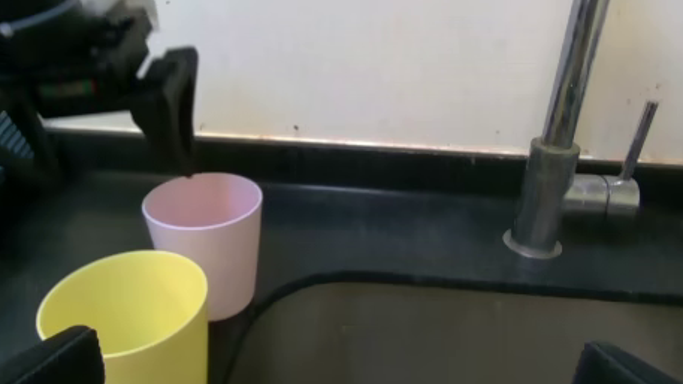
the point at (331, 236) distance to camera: 42.0 centimeters
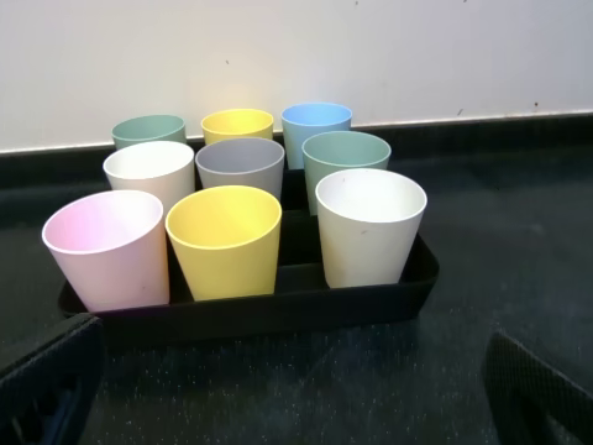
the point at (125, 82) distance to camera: 44.0 centimeters
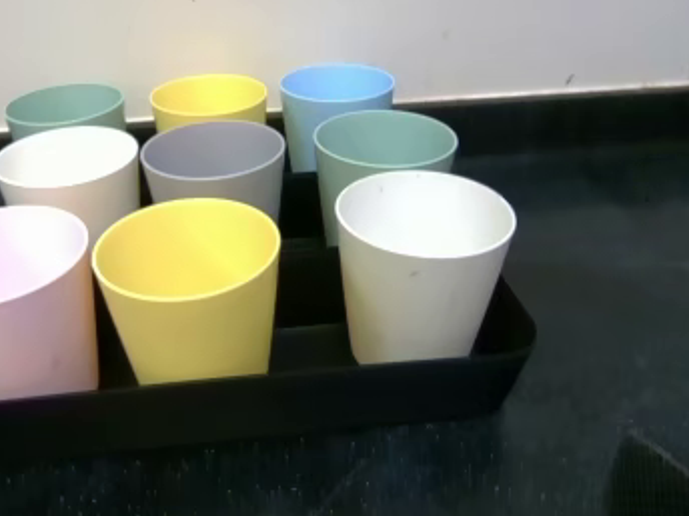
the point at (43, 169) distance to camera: 34.3 centimeters
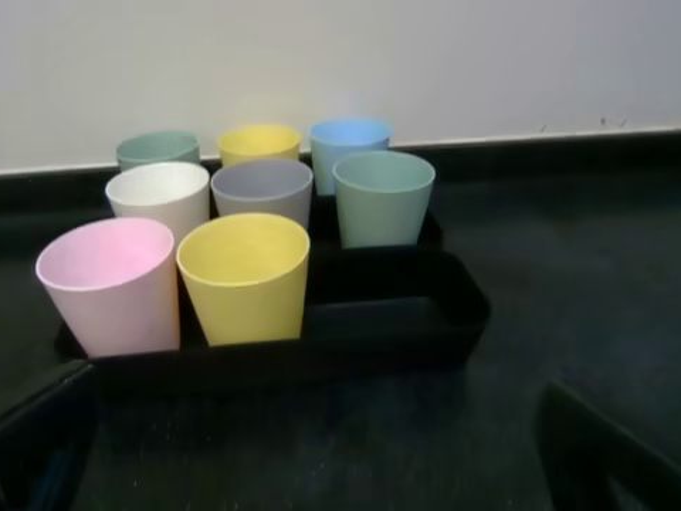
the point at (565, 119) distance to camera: 51.8 centimeters
